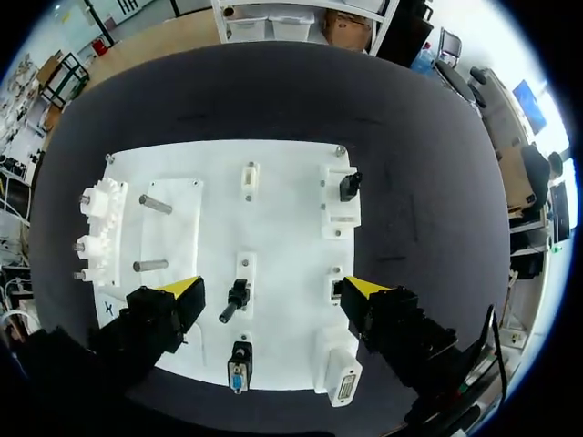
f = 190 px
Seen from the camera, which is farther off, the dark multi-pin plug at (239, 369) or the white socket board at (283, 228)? the white socket board
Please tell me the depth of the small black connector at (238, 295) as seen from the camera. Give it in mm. about 113 mm
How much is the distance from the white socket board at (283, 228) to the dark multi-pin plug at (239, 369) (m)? about 0.120 m
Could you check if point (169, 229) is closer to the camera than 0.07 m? no
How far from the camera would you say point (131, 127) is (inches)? about 7.4 in
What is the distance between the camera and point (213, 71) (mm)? about 208 mm
